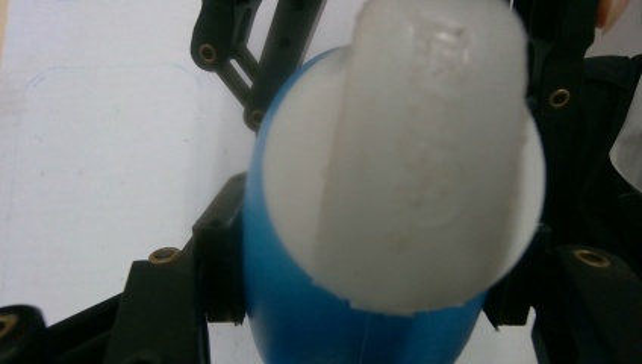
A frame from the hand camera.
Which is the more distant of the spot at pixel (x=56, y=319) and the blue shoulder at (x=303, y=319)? The spot at pixel (x=56, y=319) is the farther one.
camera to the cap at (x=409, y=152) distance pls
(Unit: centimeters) 6.4 cm from the camera.
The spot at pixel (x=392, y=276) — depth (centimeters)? It's 7.0 cm away.
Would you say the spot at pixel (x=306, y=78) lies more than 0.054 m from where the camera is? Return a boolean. true
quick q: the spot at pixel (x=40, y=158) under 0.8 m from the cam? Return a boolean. true
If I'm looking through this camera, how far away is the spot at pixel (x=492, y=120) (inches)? Around 2.6 in.
